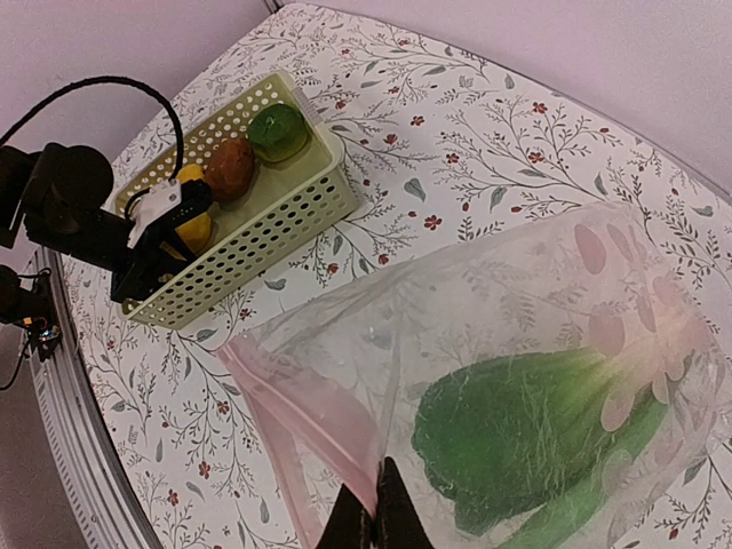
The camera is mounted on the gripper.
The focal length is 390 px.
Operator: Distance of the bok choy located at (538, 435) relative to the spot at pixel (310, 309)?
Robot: About 24.2 centimeters.
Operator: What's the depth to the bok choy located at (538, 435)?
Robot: Maybe 28.5 centimeters.
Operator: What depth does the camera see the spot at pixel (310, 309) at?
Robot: The spot at pixel (310, 309) sits about 38.2 centimeters away.
